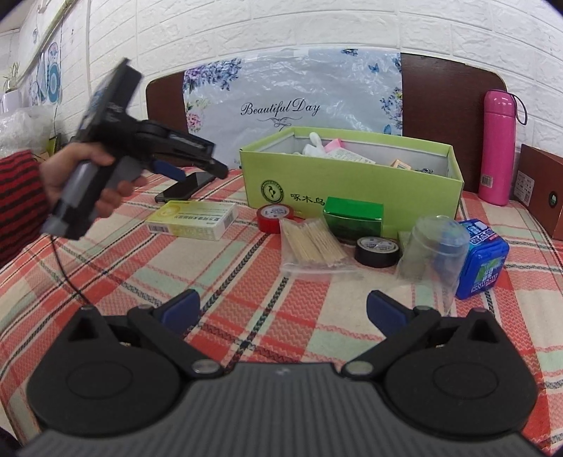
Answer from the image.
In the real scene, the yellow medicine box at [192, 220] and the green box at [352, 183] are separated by two hundred one millimetres, point to point.
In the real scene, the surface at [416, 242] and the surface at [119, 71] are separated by two hundred ninety-three millimetres, point to point.
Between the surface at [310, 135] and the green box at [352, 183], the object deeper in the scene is the surface at [310, 135].
